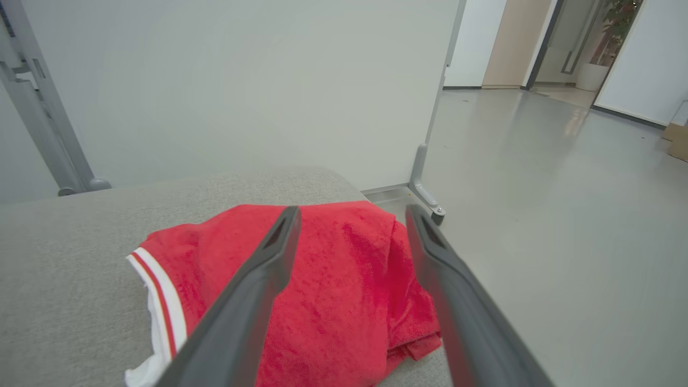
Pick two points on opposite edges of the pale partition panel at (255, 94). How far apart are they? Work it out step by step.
Real span: about 97.0 cm
Opposite edges: (59, 94), (435, 94)
Span in the image = 435 - 59 = 376 px
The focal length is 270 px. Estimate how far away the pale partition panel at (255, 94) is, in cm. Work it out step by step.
Depth = focal length * real span / span in the image = 270 * 97.0 / 376 = 69.7 cm
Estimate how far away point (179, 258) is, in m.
0.209
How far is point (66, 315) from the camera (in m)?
0.202
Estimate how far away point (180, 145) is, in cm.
66.2
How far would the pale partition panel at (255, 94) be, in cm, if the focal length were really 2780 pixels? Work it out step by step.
Depth = focal length * real span / span in the image = 2780 * 97.0 / 376 = 717.2 cm
